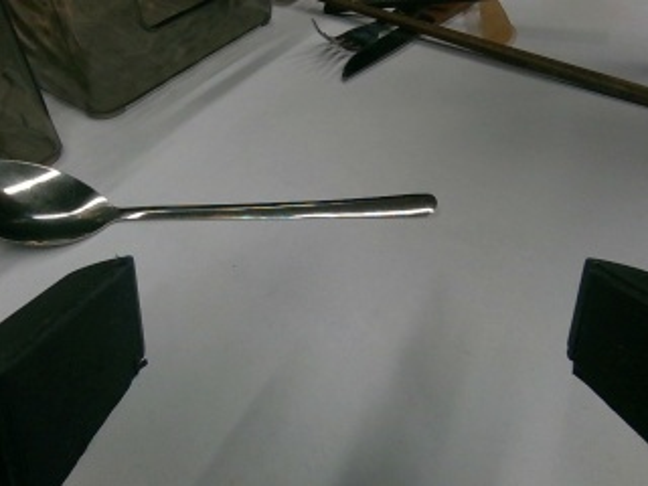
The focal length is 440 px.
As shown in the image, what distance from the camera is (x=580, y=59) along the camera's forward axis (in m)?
0.317

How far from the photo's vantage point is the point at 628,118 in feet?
0.888

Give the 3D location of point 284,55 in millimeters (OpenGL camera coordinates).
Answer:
(-25, 116, -271)

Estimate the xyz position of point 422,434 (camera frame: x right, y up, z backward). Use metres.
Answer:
(0.030, -0.060, -0.137)

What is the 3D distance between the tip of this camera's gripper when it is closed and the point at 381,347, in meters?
0.051

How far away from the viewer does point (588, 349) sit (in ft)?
0.258

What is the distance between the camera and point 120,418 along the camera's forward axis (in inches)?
5.04

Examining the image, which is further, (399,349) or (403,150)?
(403,150)

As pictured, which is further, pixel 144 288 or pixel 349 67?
pixel 349 67

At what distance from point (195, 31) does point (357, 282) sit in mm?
167

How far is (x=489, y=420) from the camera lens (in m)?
0.142

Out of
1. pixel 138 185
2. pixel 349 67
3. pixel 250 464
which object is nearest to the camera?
pixel 250 464

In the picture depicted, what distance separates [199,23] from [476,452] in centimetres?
23.7

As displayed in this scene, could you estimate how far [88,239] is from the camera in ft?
0.547

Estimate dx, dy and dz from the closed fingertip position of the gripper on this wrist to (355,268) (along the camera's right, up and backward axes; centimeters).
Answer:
(0.5, -0.2, -6.0)

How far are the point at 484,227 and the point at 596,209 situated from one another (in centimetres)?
6.3

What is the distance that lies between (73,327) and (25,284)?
112 mm

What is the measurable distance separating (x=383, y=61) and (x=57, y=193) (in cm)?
20.7

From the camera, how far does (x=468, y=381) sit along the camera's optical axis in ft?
0.491

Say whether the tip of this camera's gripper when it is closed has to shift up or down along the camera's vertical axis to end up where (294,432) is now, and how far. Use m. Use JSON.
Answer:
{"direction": "down", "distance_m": 0.050}

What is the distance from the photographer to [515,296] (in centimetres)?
17.5

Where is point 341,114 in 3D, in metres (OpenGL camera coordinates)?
(0.009, 0.070, -0.239)

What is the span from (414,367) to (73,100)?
7.81 inches

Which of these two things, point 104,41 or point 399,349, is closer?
point 399,349

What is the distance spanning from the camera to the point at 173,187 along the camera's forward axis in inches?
7.47

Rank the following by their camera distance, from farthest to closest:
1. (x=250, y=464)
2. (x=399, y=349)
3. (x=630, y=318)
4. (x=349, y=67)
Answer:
(x=349, y=67) → (x=399, y=349) → (x=250, y=464) → (x=630, y=318)

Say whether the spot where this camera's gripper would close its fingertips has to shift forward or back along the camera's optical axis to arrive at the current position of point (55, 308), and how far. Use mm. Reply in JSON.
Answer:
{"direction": "back", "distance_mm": 50}
